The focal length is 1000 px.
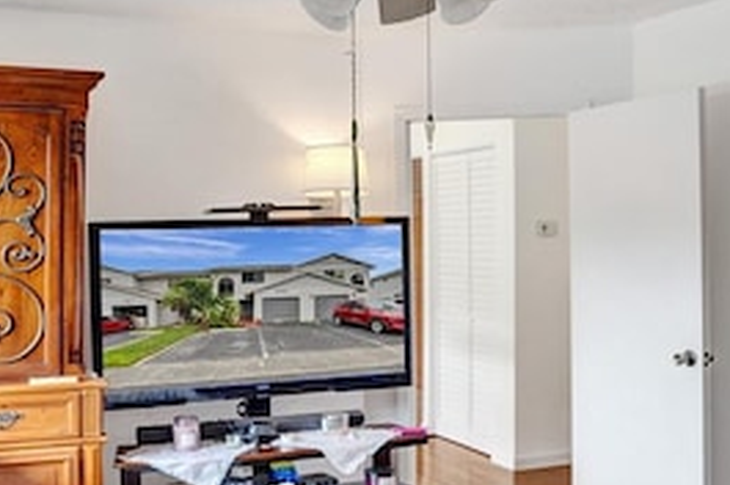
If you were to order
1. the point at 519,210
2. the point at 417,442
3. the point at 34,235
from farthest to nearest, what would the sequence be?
the point at 519,210, the point at 417,442, the point at 34,235

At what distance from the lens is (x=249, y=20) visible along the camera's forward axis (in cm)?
440

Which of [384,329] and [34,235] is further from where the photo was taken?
[384,329]

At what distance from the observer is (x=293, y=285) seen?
424cm

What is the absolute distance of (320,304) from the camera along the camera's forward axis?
430 centimetres

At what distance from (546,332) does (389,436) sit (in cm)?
209

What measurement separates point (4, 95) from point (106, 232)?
69cm

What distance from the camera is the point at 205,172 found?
4470 millimetres

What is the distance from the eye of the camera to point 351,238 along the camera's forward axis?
4352 millimetres

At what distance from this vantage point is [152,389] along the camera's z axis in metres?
4.00

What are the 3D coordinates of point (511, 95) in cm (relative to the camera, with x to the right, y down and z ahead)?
(69, -71, 485)

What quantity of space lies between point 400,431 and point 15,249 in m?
1.77

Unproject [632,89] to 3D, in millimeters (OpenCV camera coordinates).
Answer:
(1265, -728, 4852)

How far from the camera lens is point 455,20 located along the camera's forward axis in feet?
7.34

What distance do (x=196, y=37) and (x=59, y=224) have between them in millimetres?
1242

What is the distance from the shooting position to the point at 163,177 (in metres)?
4.39

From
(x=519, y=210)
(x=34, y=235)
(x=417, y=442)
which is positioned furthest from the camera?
(x=519, y=210)

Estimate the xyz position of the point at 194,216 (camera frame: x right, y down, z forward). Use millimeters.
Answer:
(-770, -117, 4435)

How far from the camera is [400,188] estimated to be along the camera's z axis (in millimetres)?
4802

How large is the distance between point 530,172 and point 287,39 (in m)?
1.94

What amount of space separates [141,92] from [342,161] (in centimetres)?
94

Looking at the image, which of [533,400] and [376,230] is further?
[533,400]

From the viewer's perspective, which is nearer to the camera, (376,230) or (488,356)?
(376,230)
